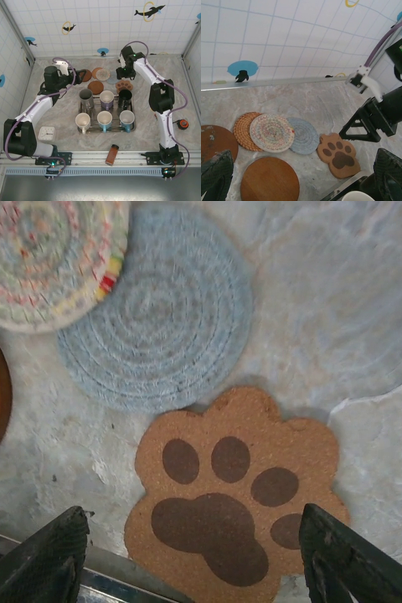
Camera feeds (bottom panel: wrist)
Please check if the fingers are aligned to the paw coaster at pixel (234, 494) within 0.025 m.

no

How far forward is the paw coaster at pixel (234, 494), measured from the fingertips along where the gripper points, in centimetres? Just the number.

6.4

